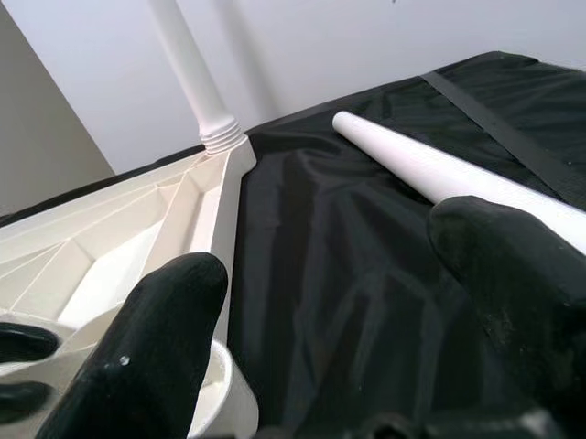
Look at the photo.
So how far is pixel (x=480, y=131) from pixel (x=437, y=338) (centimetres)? 26 centimetres.
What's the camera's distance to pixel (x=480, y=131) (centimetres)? 35 centimetres.
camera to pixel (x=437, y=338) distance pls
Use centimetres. 16 centimetres.
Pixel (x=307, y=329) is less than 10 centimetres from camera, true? No.
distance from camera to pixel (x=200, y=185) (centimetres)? 42 centimetres.
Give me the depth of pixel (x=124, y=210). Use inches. 15 inches.
